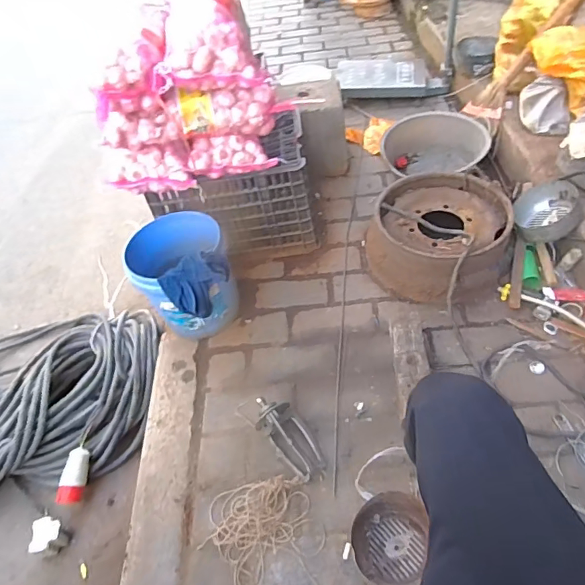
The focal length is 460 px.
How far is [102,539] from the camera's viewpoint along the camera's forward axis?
4.032ft

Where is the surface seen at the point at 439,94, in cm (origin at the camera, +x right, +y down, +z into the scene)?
(70.3, -93.1, 215.4)

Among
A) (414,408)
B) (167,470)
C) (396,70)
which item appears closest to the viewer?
(414,408)

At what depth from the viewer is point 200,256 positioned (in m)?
1.139

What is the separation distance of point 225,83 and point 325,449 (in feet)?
3.055

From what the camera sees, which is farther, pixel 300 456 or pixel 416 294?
pixel 416 294

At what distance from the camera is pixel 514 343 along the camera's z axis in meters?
1.164

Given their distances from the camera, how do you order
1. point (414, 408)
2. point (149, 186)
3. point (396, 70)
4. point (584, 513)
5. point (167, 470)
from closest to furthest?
point (414, 408) < point (584, 513) < point (167, 470) < point (149, 186) < point (396, 70)

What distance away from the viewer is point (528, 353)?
114.5 centimetres

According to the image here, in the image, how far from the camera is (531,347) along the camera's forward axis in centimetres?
113.7

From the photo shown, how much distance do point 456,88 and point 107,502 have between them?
215.9 centimetres

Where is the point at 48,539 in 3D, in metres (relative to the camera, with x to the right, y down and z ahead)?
(-0.622, 0.640, 1.205)

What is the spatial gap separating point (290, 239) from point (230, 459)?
28.76 inches

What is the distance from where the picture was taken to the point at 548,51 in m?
1.420

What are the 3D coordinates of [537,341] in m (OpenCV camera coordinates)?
(0.644, 0.130, 1.139)

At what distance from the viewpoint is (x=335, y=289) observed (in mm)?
1422

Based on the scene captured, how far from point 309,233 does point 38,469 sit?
106.5 centimetres

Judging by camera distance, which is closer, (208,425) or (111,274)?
(208,425)

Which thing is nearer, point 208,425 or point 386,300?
point 208,425

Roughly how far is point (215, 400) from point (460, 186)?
1.017m

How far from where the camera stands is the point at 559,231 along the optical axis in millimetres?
1290

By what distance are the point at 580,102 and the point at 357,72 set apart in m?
1.110

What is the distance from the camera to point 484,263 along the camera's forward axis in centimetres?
129.3
